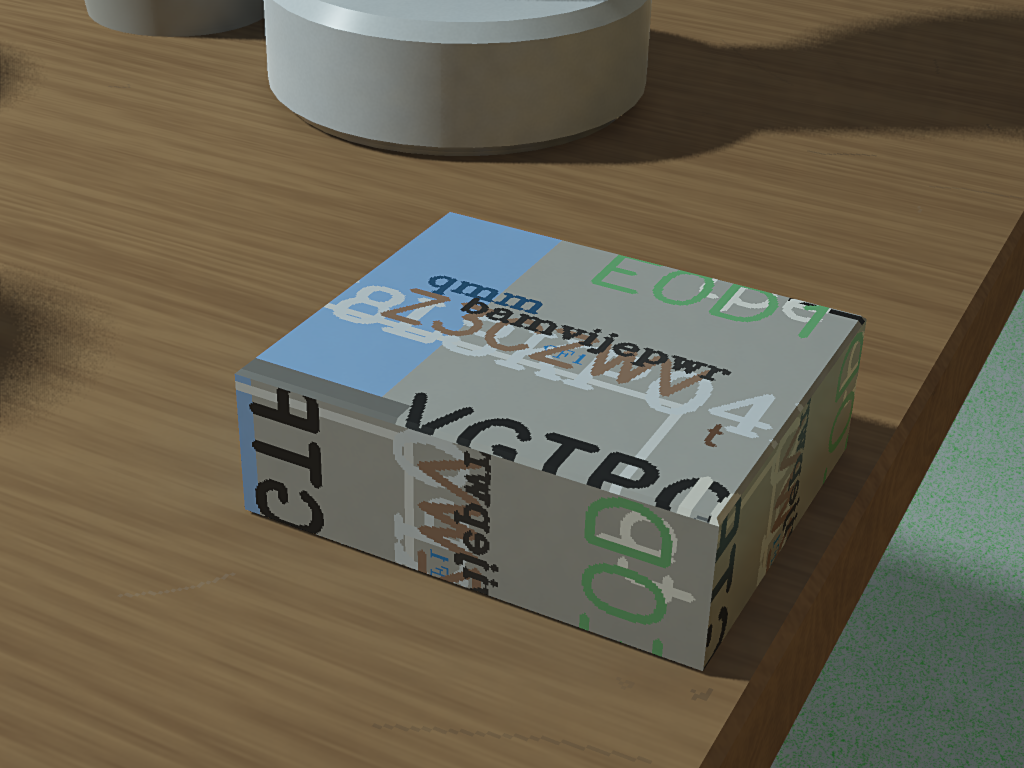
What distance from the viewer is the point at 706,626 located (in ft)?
0.79

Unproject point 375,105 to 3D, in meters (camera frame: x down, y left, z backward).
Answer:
(-0.069, 0.034, -0.404)

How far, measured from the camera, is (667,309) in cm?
28.5

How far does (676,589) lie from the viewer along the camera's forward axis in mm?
241

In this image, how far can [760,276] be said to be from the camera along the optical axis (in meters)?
0.36

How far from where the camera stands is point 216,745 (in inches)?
9.11

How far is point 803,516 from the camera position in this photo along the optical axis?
282 mm

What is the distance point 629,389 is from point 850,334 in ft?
0.14

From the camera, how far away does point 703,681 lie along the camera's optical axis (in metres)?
0.24

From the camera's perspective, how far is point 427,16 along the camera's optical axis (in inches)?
15.60

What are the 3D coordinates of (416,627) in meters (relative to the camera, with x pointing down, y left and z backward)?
(0.038, 0.015, -0.254)

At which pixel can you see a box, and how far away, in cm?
[555, 428], 25.1 cm

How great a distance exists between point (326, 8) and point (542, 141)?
0.06 m

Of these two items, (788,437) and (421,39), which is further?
(421,39)

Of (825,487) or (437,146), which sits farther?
(437,146)

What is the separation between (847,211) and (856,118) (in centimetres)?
6.0

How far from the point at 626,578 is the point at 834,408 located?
0.192ft

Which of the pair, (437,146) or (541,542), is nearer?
(541,542)
